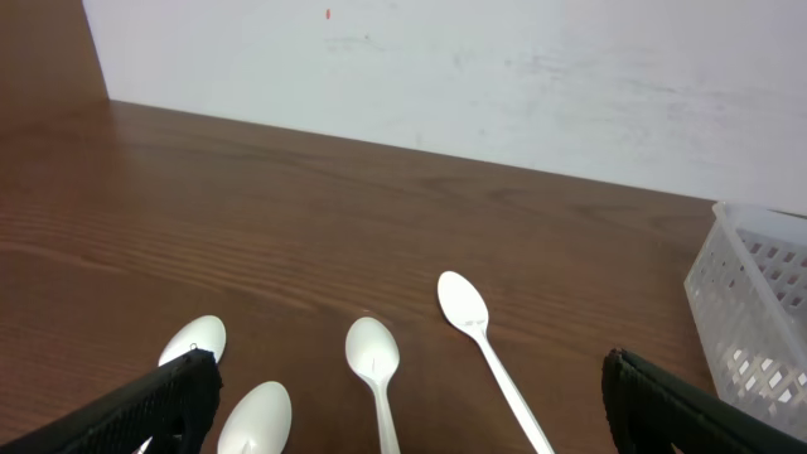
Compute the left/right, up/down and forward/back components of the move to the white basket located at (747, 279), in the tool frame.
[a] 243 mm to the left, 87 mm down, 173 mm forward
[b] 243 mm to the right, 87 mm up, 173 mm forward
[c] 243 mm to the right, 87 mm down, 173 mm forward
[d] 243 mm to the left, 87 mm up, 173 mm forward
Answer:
c
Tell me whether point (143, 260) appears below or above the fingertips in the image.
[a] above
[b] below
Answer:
a
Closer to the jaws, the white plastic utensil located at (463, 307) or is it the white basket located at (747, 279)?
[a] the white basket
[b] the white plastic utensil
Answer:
b
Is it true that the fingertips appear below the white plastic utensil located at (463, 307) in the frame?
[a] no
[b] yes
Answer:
b
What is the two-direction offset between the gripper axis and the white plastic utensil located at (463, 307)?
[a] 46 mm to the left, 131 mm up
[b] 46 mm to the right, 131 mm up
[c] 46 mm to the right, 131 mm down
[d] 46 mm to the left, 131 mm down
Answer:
c
